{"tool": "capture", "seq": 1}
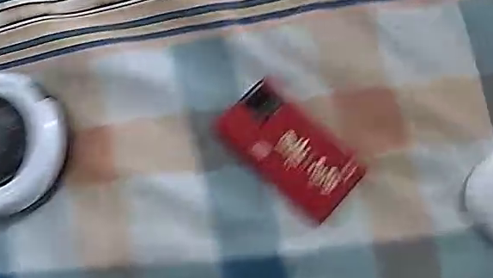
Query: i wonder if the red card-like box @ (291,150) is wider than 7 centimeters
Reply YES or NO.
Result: NO
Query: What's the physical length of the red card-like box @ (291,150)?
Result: My estimate is 6.6 centimeters.
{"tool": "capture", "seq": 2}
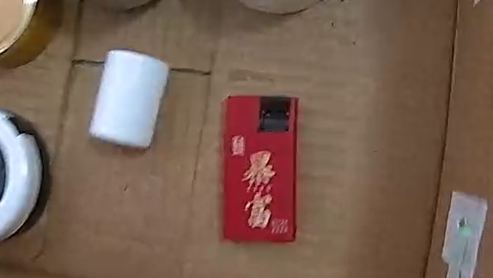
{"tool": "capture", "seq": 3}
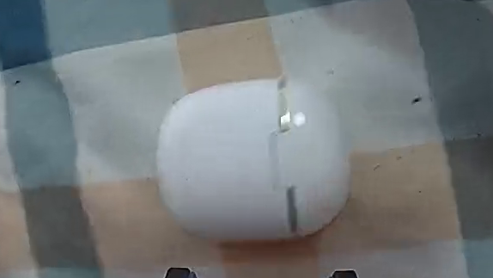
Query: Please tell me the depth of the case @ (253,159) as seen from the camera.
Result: 12.6 centimeters from the camera.
